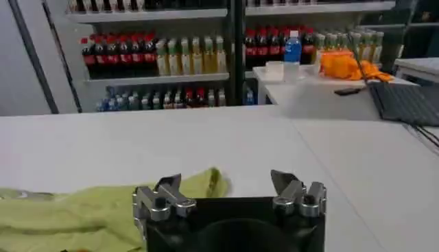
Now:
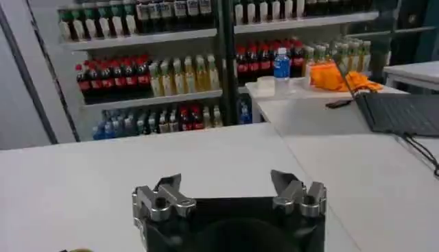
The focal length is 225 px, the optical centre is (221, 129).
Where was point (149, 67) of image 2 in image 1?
[156, 45]
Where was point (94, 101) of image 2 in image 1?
[99, 76]
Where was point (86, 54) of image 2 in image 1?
[92, 27]
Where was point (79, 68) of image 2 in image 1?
[85, 42]
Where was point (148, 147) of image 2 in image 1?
[155, 121]
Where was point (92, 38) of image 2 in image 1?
[99, 10]
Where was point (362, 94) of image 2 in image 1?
[372, 83]
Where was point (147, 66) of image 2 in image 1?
[154, 44]
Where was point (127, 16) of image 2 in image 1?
out of view
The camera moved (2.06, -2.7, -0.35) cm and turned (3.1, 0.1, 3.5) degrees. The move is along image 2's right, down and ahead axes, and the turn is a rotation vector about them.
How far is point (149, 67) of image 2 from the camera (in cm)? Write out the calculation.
Same point in image 1: (156, 45)
Lens distortion: small
With the camera's turn undone = (156, 45) rotated by (-3.1, -0.1, -3.5) degrees = (152, 63)
Disparity in y = 63 - 67 = -4 px, too small to triangulate
Estimated depth ≈ 133.7 cm
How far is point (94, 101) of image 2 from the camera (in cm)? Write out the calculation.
Same point in image 1: (99, 76)
Lens distortion: small
With the camera's turn undone = (99, 76) rotated by (-3.1, -0.1, -3.5) degrees = (97, 96)
Disparity in y = 96 - 101 = -5 px, too small to triangulate
Estimated depth ≈ 136.2 cm
